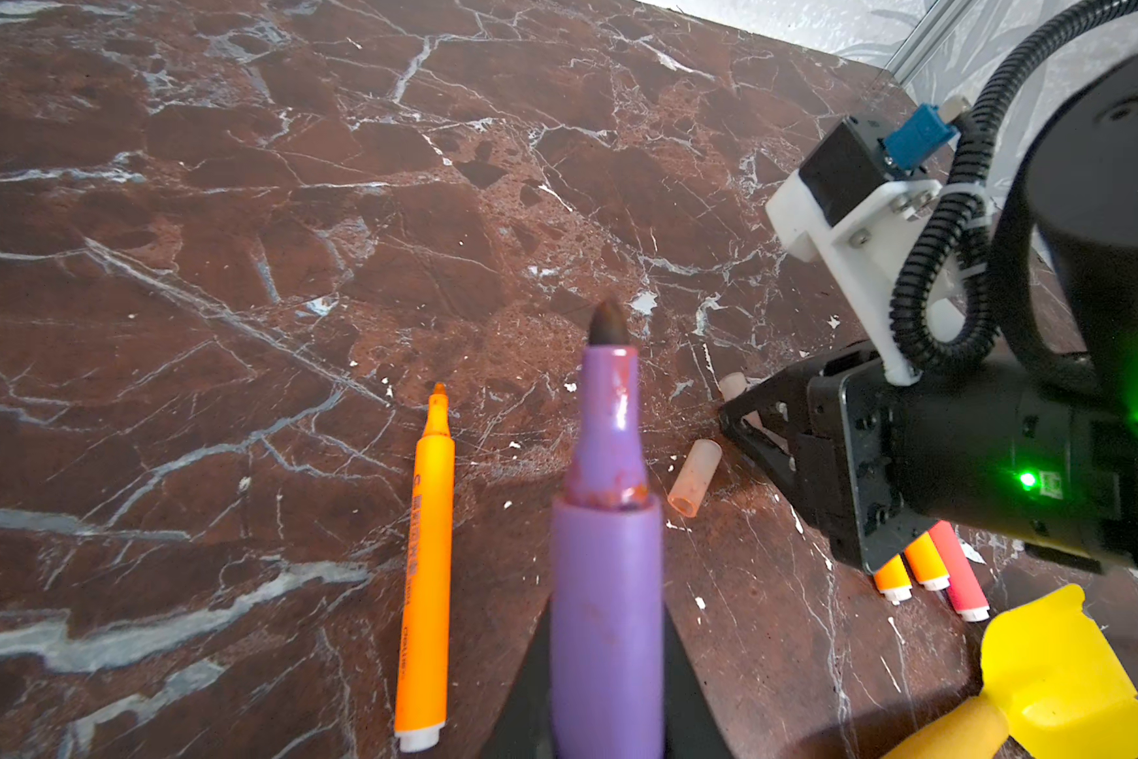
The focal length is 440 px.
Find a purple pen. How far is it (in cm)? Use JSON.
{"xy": [608, 518], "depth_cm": 5.5}
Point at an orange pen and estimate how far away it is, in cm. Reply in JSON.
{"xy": [425, 610], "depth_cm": 15.6}
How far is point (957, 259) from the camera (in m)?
0.143
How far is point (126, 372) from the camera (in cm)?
17.0
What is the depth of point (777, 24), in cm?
59.4
